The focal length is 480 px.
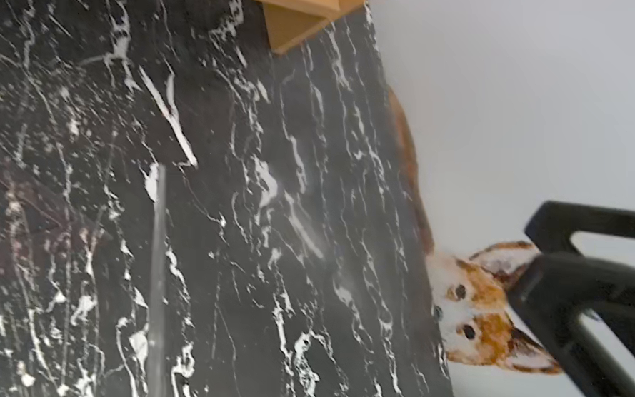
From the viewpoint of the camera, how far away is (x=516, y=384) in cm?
65.5

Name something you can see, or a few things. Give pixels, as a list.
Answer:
- thin clear ruler (159, 309)

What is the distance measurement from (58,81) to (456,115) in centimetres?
48.9

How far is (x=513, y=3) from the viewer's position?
62.7cm

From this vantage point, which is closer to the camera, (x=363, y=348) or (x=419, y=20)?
(x=363, y=348)

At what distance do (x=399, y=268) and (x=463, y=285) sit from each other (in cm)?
11.9

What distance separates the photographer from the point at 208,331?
1.142 feet

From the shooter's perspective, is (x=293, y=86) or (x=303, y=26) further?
(x=293, y=86)

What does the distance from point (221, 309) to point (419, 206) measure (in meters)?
0.38

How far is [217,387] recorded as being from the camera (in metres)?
0.34

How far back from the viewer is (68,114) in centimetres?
28.7

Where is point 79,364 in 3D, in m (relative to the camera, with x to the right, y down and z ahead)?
(-0.141, 0.094, 0.258)

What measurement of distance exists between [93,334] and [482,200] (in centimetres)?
50.3

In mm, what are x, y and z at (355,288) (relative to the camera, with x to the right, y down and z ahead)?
(33, 86, 515)

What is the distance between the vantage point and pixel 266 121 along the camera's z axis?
454mm

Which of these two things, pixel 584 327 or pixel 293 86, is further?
pixel 293 86

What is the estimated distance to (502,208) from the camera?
64.7 centimetres

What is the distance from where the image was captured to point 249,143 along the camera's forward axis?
0.43 metres
